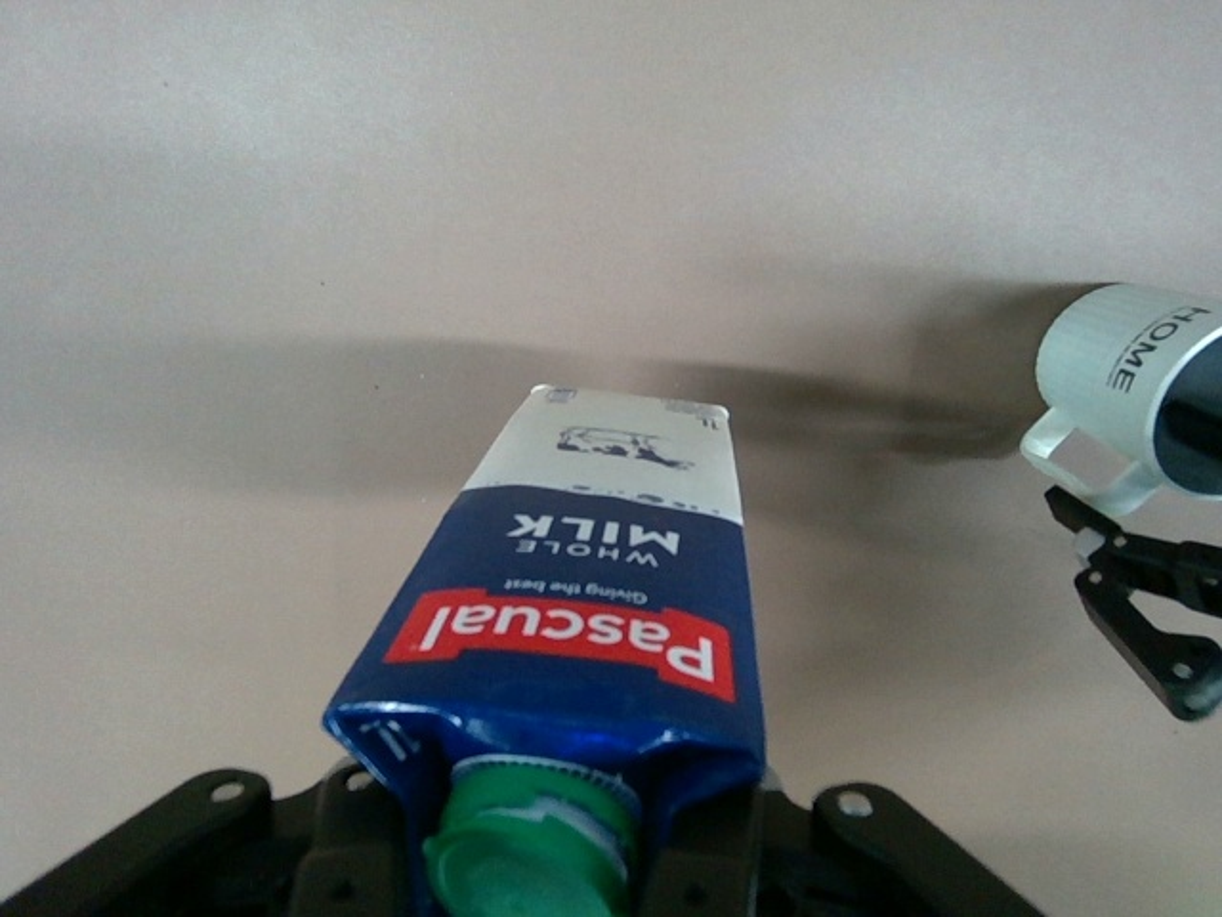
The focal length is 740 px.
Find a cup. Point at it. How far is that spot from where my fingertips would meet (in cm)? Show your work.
Where the fingertips would meet: at (570, 746), depth ≈ 16.4 cm
Cup: at (1131, 358), depth ≈ 32.0 cm
Ahead = object depth - fingertip depth = 32.0 - 16.4 = 15.6 cm
Right of the fingertips ≈ 23.5 cm
Down from the fingertips ≈ -11.0 cm
Straight-line distance = √(ahead² + right² + down²) = √(15.6² + 23.5² + (-11.0)²) = 30.3 cm
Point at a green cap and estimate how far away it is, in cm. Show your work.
Pixel: (537, 839)
Opposite edges: (436, 835), (634, 835)
Apparent span = 634 - 436 = 198 px
Actual span ≈ 2.8 cm
Depth = focal length × actual span / apparent span = 740 × 2.8 / 198 = 10.5 cm
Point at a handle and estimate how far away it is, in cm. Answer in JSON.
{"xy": [1051, 430], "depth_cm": 39.2}
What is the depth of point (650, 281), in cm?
37.5
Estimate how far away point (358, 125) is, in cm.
34.8
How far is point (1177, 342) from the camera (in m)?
0.302
